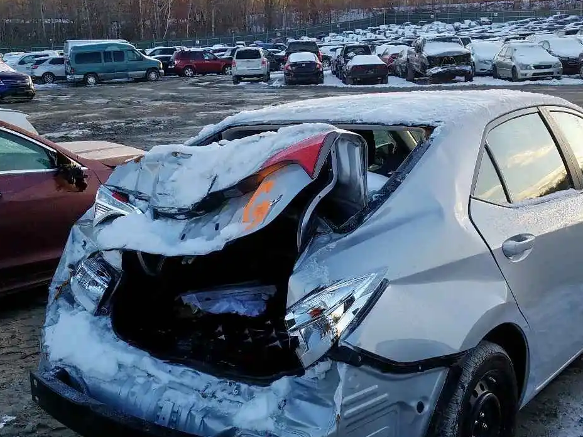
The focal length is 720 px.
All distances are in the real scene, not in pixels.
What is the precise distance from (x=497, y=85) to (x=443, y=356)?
983 inches

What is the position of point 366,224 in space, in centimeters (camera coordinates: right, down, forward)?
(27, 2, 259)

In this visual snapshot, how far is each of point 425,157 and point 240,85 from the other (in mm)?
32500

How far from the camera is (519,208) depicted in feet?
10.3

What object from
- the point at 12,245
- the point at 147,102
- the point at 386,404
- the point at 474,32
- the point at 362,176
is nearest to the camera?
the point at 386,404

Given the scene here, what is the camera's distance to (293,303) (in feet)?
7.88

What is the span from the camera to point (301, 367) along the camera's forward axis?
2386mm

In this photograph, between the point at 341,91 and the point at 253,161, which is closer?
the point at 253,161

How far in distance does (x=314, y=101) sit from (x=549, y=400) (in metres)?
2.09

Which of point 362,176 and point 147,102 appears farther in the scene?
point 147,102

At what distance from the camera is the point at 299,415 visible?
2.29 metres

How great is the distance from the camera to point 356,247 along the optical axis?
2.50 metres

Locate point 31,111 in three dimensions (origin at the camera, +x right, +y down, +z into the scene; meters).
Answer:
(-8.82, -3.61, 24.88)

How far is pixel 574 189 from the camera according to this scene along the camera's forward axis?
11.9 ft

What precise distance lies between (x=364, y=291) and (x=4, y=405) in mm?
2584

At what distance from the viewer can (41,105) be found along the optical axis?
90.1 feet

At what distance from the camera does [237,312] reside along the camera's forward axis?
2.96 metres

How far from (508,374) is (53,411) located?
6.03ft

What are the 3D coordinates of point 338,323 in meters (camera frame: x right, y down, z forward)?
(0.15, 0.34, 2.31)

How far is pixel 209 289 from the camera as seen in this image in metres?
3.10

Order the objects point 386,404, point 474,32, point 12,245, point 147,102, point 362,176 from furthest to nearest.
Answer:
point 474,32 → point 147,102 → point 12,245 → point 362,176 → point 386,404

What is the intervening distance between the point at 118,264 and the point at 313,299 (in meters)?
1.10

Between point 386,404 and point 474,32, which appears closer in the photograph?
point 386,404
